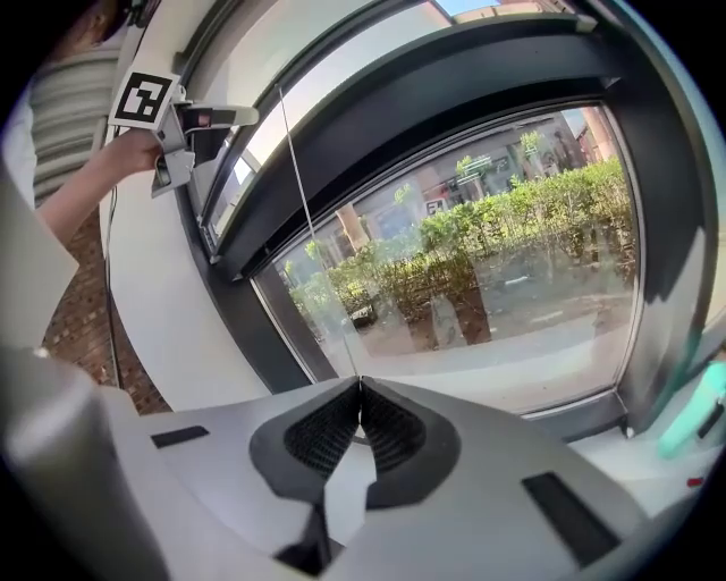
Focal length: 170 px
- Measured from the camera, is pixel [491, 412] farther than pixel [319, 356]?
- no
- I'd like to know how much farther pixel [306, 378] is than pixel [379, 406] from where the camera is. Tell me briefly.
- Approximately 17.7 in.
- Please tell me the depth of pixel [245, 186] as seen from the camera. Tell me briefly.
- It's roughly 19.0 in from the lens.
